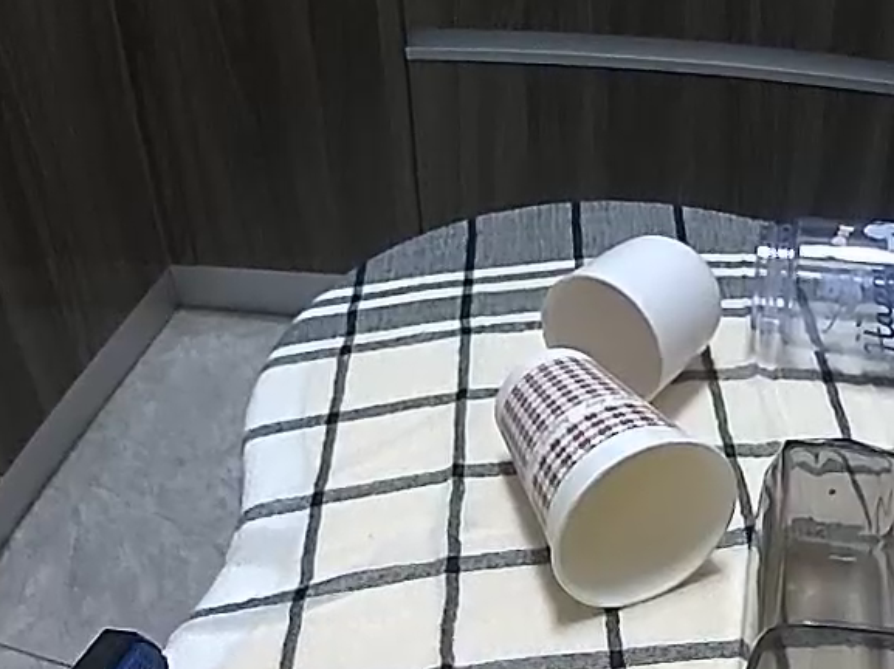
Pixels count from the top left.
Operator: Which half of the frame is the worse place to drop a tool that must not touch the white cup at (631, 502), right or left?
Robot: right
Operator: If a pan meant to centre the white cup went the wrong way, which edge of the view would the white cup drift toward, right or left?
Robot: right
